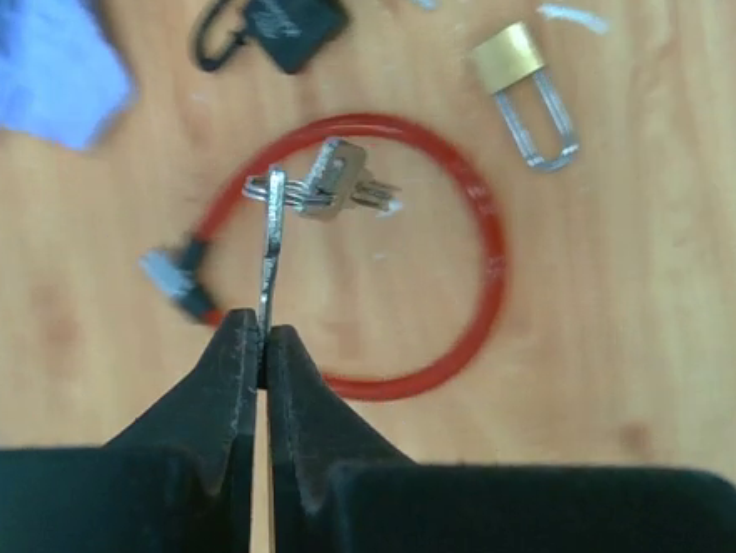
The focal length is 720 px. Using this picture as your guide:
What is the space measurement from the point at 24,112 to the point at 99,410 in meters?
0.245

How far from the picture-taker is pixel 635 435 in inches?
14.94

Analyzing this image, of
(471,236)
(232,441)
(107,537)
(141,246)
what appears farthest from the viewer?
(141,246)

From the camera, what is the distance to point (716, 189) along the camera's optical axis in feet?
1.131

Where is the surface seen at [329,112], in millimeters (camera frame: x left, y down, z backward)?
(24, -98, -429)

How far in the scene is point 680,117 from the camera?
0.346 metres

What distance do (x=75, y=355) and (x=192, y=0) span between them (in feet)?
0.988

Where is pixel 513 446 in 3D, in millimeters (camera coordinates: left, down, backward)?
(-77, 92, -410)

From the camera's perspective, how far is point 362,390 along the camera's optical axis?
0.441m

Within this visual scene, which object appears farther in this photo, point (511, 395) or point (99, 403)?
point (99, 403)

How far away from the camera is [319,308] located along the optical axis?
1.492 feet

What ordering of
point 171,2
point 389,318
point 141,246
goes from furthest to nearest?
point 141,246
point 171,2
point 389,318

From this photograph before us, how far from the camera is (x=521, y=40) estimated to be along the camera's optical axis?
36.0 cm

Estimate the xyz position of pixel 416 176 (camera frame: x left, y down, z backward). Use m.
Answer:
(-0.026, -0.056, -0.411)

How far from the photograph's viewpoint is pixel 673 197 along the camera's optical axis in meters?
0.353

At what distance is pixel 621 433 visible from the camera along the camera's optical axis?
15.04 inches

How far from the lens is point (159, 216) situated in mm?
507

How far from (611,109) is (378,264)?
150 millimetres

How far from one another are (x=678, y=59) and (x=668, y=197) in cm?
6.3

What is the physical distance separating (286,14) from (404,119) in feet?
0.296

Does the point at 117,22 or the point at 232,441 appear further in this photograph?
the point at 117,22

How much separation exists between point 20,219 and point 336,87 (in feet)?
1.083

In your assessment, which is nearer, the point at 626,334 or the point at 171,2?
the point at 626,334
